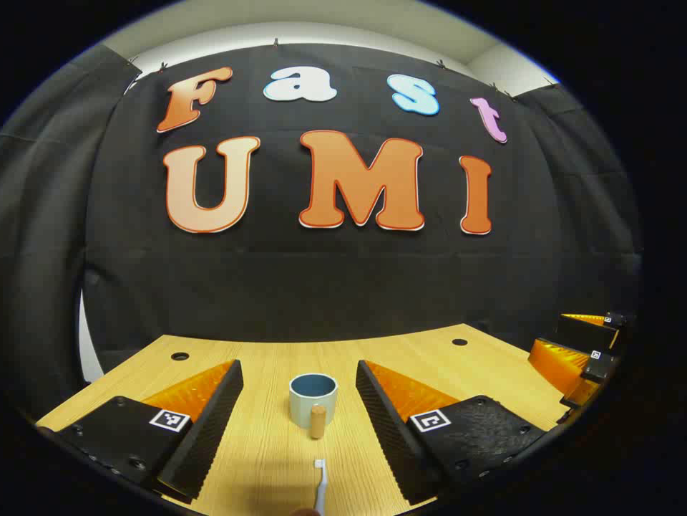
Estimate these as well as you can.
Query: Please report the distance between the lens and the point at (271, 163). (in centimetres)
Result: 60.4
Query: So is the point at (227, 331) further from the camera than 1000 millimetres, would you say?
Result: no
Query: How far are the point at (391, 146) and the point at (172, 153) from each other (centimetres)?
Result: 72.2
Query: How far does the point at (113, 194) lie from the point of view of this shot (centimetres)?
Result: 45.0
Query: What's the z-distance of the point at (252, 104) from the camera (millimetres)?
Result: 543
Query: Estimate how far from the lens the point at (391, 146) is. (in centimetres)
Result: 66.4
